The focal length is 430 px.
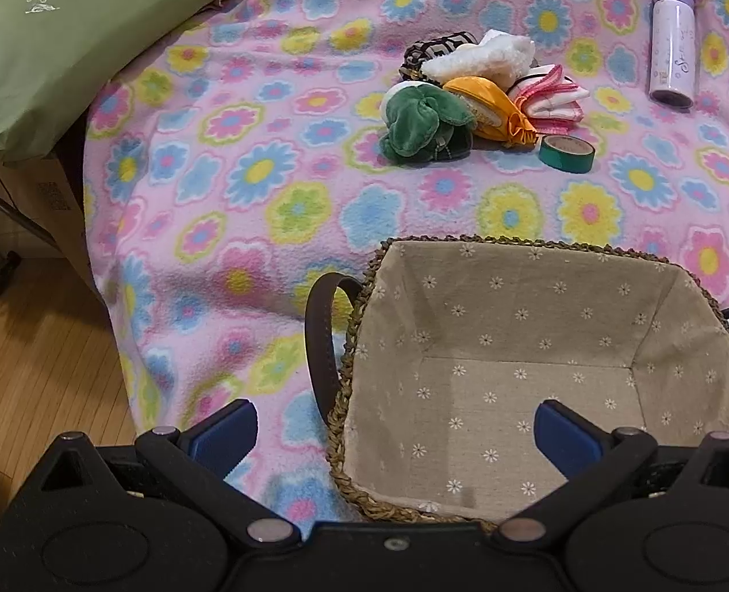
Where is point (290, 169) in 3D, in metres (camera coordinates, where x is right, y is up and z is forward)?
(-0.064, 0.107, 0.349)

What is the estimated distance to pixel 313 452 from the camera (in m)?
0.260

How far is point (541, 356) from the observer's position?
11.96 inches

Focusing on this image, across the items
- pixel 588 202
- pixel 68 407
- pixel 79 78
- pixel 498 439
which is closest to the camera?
pixel 498 439

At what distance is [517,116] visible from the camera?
327 mm

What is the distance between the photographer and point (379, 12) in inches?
18.74

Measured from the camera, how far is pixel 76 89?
1.067 feet

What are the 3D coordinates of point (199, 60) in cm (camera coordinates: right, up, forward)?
(-21.3, 29.5, 45.2)

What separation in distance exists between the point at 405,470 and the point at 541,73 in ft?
1.280

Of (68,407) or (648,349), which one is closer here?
(648,349)

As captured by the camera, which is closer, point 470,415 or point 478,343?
point 470,415

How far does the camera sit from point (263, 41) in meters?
0.490

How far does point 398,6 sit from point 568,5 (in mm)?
226

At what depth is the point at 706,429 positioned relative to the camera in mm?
193

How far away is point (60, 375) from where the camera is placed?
0.962 m

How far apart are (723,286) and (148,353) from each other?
47.3 centimetres

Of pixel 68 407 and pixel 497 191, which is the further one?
pixel 68 407

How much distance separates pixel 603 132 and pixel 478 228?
0.714ft

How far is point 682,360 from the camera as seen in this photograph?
9.24 inches

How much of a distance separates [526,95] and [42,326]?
140.3 centimetres

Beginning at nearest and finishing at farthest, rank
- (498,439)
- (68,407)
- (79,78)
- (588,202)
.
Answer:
1. (498,439)
2. (588,202)
3. (79,78)
4. (68,407)

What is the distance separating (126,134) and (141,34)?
0.128 m

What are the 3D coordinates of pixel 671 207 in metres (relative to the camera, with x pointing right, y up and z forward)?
(0.257, 0.077, 0.288)
